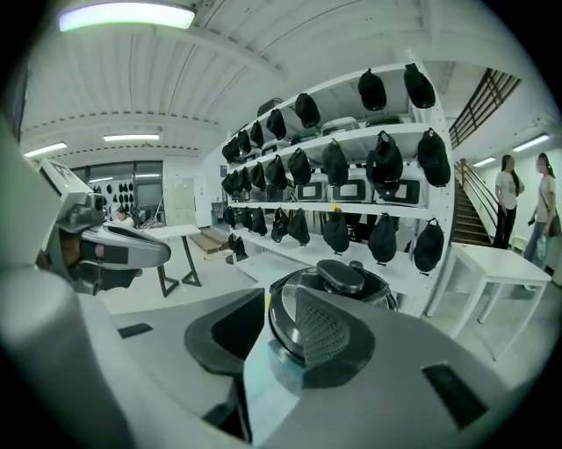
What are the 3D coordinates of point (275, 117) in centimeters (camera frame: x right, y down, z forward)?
(-3.4, -82.7, 85.7)

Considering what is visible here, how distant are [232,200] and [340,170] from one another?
140.1 centimetres

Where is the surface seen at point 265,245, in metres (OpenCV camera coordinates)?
(-0.134, 0.202, 1.251)

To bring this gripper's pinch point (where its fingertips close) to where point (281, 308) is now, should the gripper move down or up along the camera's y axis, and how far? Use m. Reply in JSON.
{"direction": "down", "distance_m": 0.089}

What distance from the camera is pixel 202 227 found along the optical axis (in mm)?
4039

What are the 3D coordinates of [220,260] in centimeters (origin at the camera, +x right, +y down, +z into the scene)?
(-108.8, 66.7, 229.0)

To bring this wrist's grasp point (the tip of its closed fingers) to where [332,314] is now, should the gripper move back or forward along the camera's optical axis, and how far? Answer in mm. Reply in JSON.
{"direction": "back", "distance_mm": 37}

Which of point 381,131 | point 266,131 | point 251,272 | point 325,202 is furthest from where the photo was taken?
point 251,272

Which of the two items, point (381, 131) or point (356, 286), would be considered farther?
point (381, 131)

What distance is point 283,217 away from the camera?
1035 mm

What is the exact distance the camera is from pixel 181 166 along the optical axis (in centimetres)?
347.3

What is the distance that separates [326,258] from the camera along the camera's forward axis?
3.073 ft

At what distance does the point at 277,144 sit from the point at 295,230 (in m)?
0.898

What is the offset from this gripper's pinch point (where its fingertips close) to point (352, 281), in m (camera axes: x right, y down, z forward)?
(0.118, 0.035, 0.071)

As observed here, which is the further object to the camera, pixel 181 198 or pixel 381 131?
pixel 181 198

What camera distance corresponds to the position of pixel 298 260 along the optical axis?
1.023 m

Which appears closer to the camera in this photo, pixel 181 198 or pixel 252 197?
pixel 252 197

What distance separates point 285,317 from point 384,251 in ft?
2.005

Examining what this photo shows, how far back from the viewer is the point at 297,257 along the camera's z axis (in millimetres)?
1024

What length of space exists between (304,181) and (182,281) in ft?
6.481

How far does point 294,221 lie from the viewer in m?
0.890

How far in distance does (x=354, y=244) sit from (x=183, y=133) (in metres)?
4.331

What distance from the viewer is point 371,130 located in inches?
20.59

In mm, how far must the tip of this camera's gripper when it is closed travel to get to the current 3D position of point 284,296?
148

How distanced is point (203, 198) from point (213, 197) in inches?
14.69

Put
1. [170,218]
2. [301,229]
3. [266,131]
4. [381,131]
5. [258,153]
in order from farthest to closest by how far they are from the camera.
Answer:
[170,218]
[258,153]
[266,131]
[301,229]
[381,131]

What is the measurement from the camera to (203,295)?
134.3 cm
